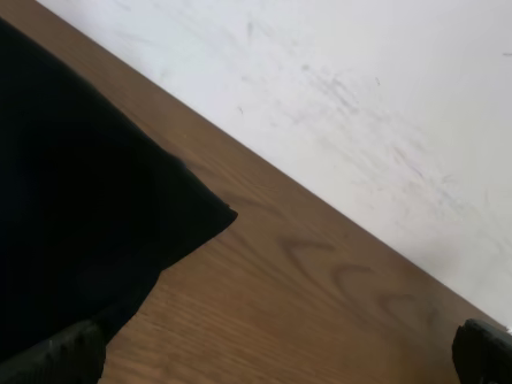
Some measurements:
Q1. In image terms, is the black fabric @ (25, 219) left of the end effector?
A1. Yes

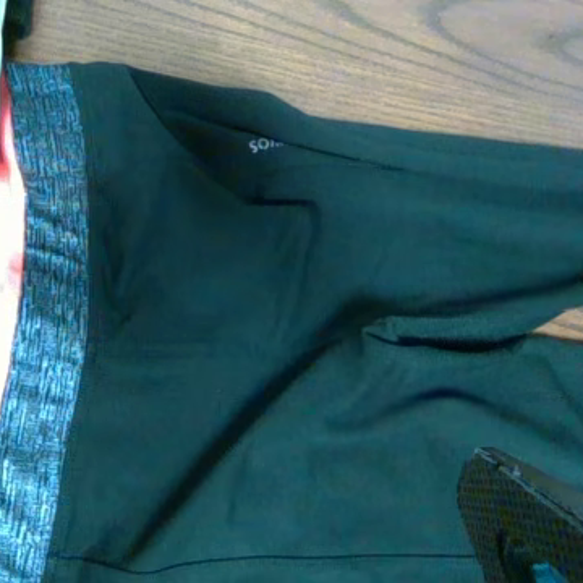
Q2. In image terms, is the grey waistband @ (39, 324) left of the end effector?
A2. Yes

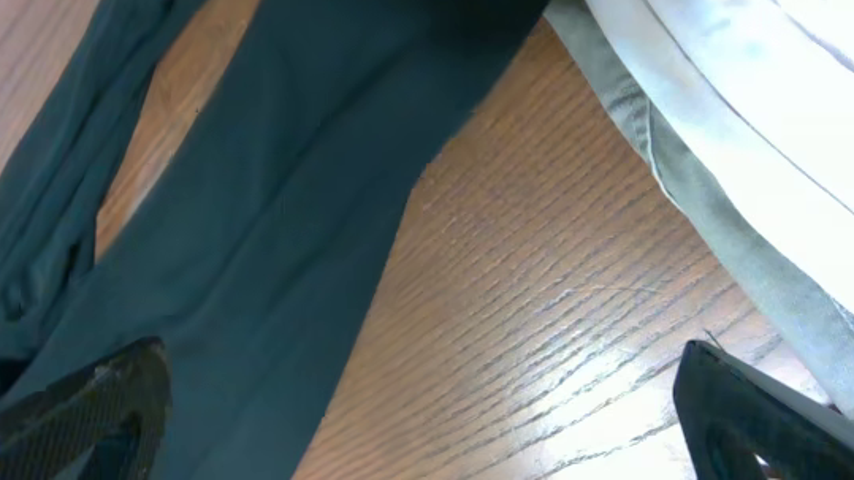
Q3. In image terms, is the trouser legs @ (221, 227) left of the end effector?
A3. Yes

